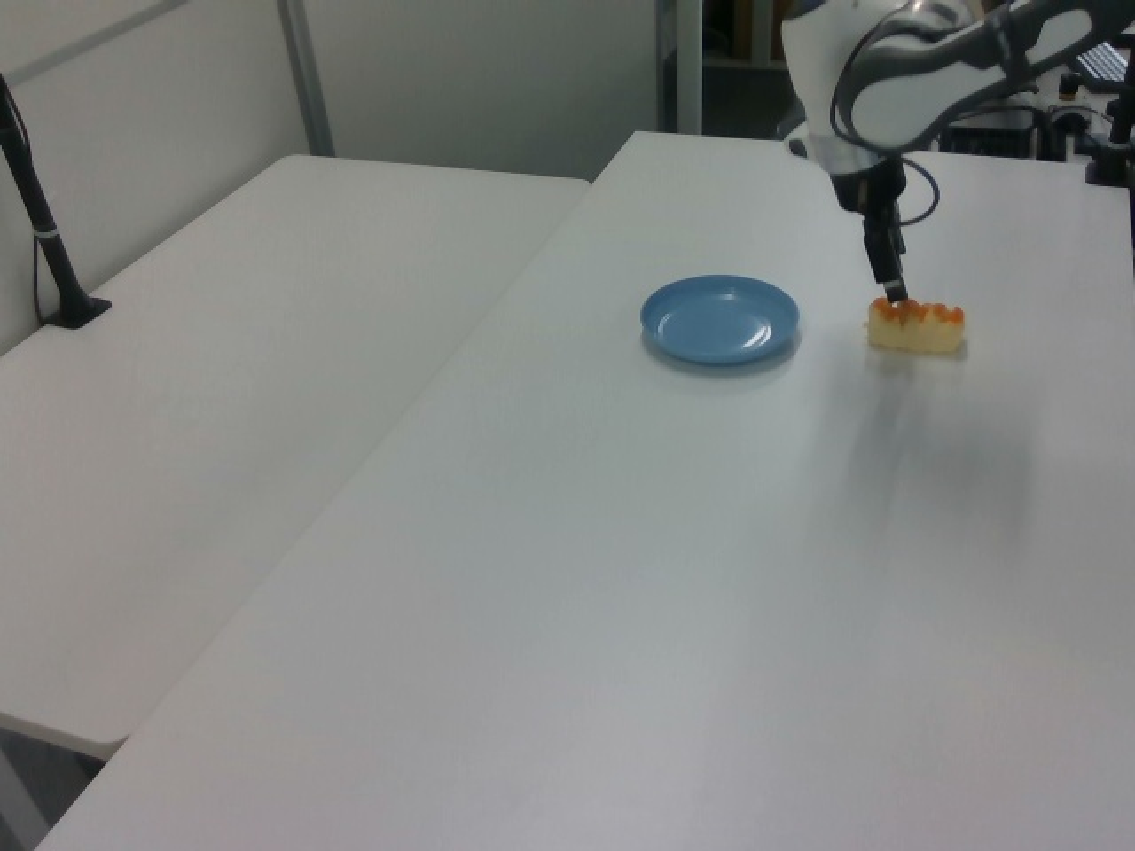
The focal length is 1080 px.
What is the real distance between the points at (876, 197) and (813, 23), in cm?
20.6
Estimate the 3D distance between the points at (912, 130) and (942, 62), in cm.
6.4
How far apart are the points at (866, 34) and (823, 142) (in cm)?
11.7
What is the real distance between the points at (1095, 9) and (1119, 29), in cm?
3.0
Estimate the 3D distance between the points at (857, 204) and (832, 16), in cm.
21.0
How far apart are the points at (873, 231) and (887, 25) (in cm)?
22.6
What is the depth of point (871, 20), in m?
1.037
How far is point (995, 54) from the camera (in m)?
0.914
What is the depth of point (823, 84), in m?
1.075
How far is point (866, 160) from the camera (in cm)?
112.3
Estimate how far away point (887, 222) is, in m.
1.176
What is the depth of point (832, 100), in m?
1.086
